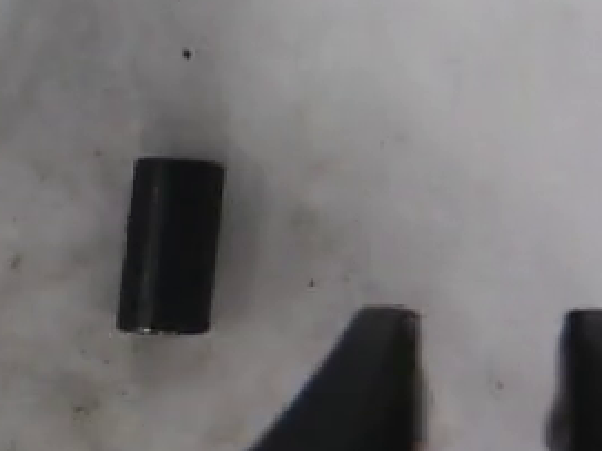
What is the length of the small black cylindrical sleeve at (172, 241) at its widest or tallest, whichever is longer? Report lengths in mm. Roughly 34mm.
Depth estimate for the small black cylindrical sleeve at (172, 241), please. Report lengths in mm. Roughly 212mm.
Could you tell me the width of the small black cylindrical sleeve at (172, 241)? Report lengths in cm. Roughly 1.9cm.
